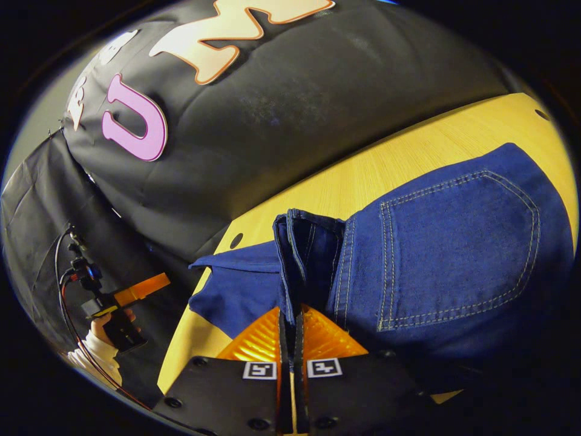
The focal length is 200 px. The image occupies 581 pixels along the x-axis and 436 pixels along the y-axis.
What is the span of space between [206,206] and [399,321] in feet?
1.91

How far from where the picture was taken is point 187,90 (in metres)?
0.28

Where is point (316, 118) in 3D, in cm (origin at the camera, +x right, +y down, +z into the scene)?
(4.9, -21.8, 33.1)

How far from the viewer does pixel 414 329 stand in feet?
0.26

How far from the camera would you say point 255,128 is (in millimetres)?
362

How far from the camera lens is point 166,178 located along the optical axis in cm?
49.4

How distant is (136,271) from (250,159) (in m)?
0.68

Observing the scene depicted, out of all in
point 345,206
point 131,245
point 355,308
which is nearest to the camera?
point 355,308

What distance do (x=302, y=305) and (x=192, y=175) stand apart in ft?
1.60

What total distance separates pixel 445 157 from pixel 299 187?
0.32m

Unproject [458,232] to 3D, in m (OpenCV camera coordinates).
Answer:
(0.113, 0.010, 0.095)

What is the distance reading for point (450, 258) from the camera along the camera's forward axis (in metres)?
0.09

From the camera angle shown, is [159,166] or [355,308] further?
[159,166]

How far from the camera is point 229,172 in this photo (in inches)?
18.03

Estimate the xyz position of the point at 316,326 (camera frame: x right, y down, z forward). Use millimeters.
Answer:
(15, 72, 98)

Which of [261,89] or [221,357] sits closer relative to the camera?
[221,357]

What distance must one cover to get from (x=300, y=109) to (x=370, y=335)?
1.285ft

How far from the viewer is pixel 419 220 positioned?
0.12 metres

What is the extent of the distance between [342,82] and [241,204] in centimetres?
43.5

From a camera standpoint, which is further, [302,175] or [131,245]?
[131,245]

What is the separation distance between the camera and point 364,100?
285 mm

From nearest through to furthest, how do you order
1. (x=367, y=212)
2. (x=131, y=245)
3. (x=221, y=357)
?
(x=221, y=357) < (x=367, y=212) < (x=131, y=245)

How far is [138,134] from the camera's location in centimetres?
36.8
